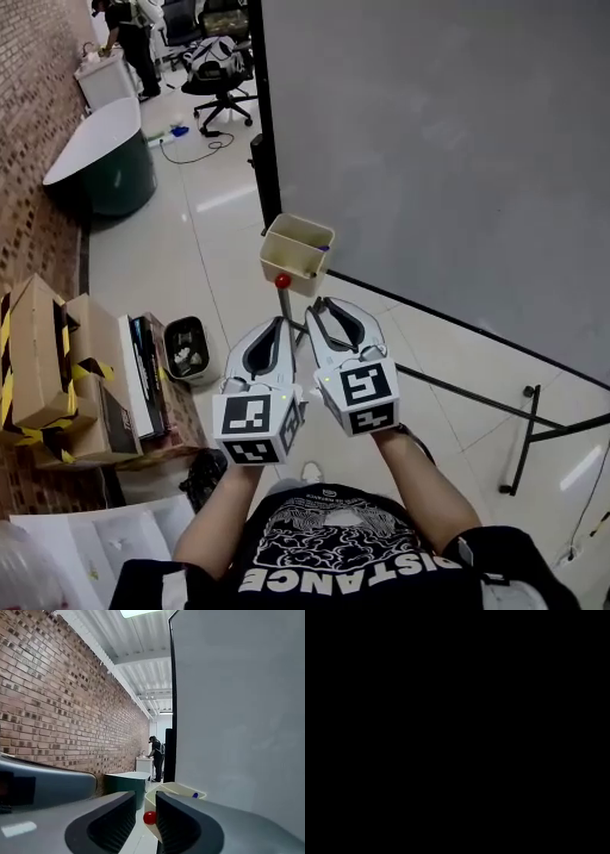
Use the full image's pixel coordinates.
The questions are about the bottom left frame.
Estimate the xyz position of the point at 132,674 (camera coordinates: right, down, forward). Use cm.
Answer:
(-49.5, -150.6, 280.6)

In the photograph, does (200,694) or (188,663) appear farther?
(188,663)

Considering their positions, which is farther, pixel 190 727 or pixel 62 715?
pixel 62 715

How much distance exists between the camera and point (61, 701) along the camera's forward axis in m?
1.017

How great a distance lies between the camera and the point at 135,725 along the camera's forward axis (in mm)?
3488

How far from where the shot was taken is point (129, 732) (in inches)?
118.70

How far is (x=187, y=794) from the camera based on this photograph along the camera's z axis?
0.847ft

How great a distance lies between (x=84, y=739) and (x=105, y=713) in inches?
25.03

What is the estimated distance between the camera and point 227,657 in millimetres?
227

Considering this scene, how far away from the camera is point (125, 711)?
2.722 m

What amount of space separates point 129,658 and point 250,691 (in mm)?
2490

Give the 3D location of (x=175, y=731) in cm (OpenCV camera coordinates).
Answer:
(7.2, -0.1, 35.4)

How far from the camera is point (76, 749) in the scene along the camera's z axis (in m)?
1.243

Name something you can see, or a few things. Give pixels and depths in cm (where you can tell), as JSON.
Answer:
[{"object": "marker", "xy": [194, 794]}, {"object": "red knob", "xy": [148, 816], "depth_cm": 20.7}]

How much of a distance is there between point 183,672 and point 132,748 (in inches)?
119.17

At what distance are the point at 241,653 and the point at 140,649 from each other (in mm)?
2361

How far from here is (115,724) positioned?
2245mm

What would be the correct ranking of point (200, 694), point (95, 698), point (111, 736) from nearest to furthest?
point (200, 694), point (95, 698), point (111, 736)
